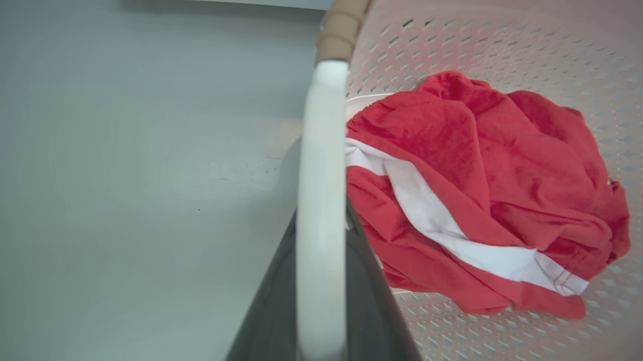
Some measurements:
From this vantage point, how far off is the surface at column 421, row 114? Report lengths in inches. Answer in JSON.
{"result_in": 6}

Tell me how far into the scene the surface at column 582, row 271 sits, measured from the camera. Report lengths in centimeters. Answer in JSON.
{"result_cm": 17}

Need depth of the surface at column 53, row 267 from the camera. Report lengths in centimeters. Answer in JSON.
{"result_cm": 18}

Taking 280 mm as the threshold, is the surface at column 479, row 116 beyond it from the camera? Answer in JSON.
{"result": false}

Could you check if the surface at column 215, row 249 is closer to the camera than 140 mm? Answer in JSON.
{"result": false}

